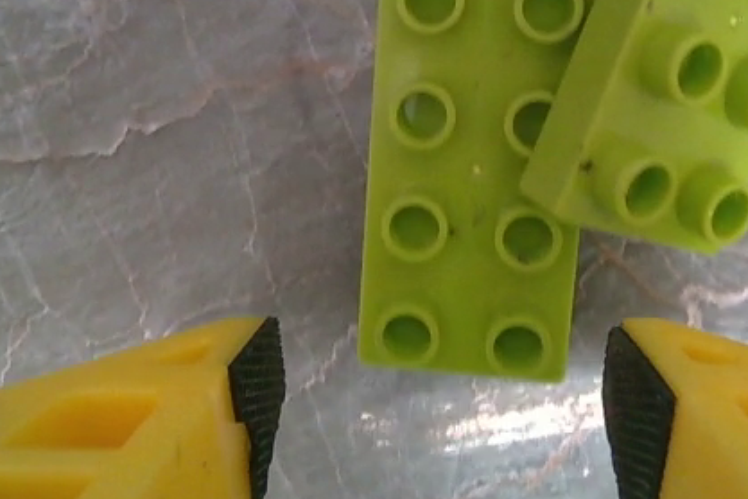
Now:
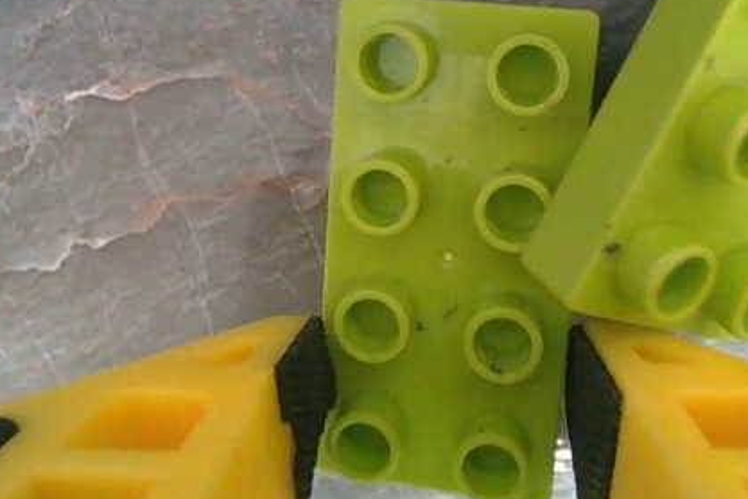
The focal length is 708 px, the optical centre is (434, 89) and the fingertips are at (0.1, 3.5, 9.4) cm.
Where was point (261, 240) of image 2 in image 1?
[297, 120]
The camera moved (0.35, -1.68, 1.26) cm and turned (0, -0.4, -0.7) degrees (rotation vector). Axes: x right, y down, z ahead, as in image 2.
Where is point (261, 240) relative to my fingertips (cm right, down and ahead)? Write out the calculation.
In image 1: (297, 120)
Lens distortion: small
Corrected for the turn = (297, 120) rotated by (0, 0.4, 0.7) degrees = (302, 118)
Disparity in y = 118 - 240 = -122 px
Pixels from centre = 118 - 89 = 29 px
Depth = (focal length * move down - pixels from centre * move ahead) / disparity = (708 * (-1.68) - 29 * 1.26) / (-122) = (-1189.44 - 36.54) / (-122) = -1225.98 / (-122) = 10.0 cm
Right of the camera = (x - centre x) * depth / focal length = (261 - 434) * 10.0 / 708 = -2.4 cm
Down from the camera = (y - centre y) * depth / focal length = (240 - 89) * 10.0 / 708 = 2.1 cm
From the fingertips = (right, down, depth) - fingertips = (-2.4, 2.1, 10.0) - (0.1, 3.5, 9.4) = (-2.5, -1.4, 0.6) cm
Would closing now pinch that exact spot? maybe
